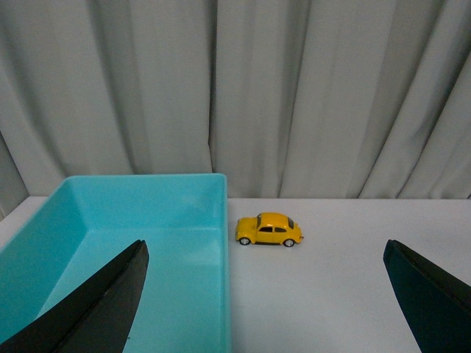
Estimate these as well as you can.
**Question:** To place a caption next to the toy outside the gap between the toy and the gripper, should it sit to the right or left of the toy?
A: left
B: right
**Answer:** B

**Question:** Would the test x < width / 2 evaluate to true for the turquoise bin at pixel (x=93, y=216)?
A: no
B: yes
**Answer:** B

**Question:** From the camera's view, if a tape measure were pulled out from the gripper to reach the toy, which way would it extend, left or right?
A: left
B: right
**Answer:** B

